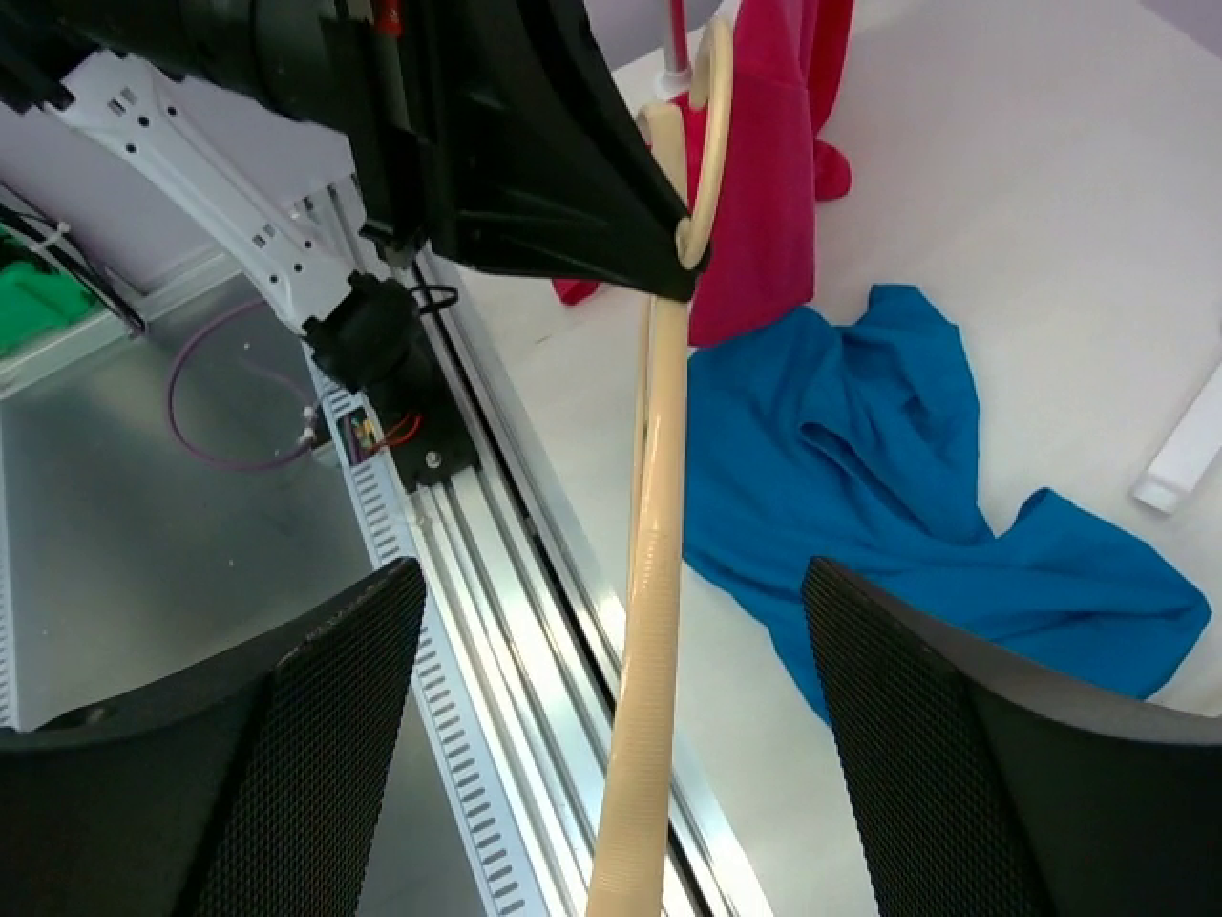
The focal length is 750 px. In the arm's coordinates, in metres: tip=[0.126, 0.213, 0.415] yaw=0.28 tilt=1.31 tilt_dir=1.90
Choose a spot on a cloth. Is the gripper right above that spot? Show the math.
Cloth: pixel (791, 42)
Spot straight below the gripper: (666, 640)
Gap right in the picture ≈ 0.072 m
Gap up in the picture ≈ 0.350 m
Picture right, in the arm's axes = (cos(yaw), sin(yaw)) = (cos(0.28), sin(0.28)) = (0.961, 0.276)
Picture up, in the arm's axes = (-sin(yaw), cos(yaw)) = (-0.276, 0.961)
Move = gap right × picture right + gap up × picture up = 0.072 × (0.961, 0.276) + 0.350 × (-0.276, 0.961) = (-0.027, 0.356) m
New position = tip + move = (0.126, 0.213) + (-0.027, 0.356) = (0.099, 0.569) m
Distance to move = √((-0.027)² + 0.356²) = 0.357 m
Lined up (within 0.02 m)? 0.357 ≥ 0.02, so no
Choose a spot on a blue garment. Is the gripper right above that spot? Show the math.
Blue garment: pixel (833, 438)
Spot straight below the gripper: (666, 640)
Gap right in the picture ≈ 0.085 m
Gap up in the picture ≈ 0.196 m
Picture right, in the arm's axes = (cos(yaw), sin(yaw)) = (cos(0.28), sin(0.28)) = (0.961, 0.276)
Picture up, in the arm's axes = (-sin(yaw), cos(yaw)) = (-0.276, 0.961)
Move = gap right × picture right + gap up × picture up = 0.085 × (0.961, 0.276) + 0.196 × (-0.276, 0.961) = (0.028, 0.212) m
New position = tip + move = (0.126, 0.213) + (0.028, 0.212) = (0.154, 0.425) m
Distance to move = √(0.028² + 0.212²) = 0.214 m
Lined up (within 0.02 m)? 0.214 ≥ 0.02, so no
